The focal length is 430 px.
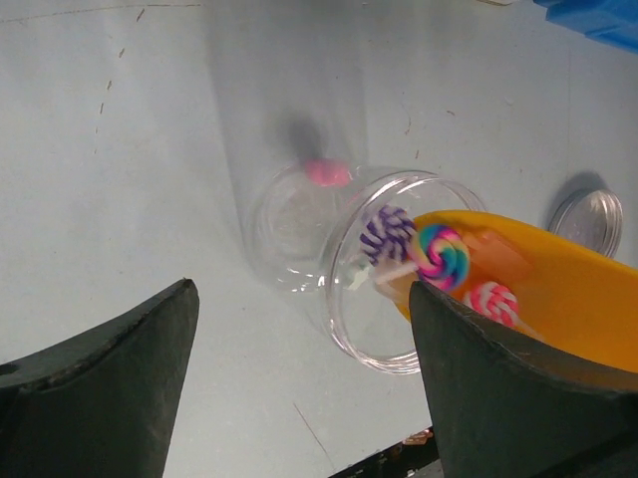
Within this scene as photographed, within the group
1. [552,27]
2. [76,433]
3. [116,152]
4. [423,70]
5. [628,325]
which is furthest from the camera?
[552,27]

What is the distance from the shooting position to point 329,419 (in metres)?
0.297

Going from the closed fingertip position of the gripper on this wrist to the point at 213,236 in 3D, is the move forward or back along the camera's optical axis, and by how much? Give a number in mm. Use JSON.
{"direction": "forward", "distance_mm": 81}

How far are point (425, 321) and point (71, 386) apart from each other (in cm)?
9.6

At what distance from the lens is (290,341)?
0.268 metres

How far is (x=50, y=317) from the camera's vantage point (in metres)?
0.202

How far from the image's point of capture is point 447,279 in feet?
0.592

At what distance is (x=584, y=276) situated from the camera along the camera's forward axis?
16.6cm

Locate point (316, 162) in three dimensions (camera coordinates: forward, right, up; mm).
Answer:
(248, -2, 44)

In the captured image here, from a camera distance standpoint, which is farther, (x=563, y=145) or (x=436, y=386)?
(x=563, y=145)

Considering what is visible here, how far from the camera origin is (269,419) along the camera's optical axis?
0.274m

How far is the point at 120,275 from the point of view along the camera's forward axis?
0.213 m

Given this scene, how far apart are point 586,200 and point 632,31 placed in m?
0.133

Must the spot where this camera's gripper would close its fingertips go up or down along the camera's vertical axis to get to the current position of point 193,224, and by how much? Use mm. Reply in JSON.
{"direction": "up", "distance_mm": 26}

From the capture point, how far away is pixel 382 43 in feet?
0.825

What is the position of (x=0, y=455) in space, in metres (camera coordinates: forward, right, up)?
(0.056, -0.043, -0.030)

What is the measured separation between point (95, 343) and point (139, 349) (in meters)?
0.011

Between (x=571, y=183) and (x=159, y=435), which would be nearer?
(x=159, y=435)

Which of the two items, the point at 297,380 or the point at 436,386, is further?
the point at 297,380

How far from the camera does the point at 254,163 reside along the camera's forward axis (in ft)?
0.761

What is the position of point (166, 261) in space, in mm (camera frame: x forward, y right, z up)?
(222, -80, -12)

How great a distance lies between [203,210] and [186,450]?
145 millimetres

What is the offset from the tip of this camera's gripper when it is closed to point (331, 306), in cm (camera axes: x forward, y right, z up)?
(12.7, 1.5, -2.5)

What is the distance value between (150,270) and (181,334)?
3.97 inches

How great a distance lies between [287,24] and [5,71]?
0.434ft

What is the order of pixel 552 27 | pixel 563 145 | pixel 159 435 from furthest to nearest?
1. pixel 563 145
2. pixel 552 27
3. pixel 159 435

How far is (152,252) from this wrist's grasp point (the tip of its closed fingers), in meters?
0.105
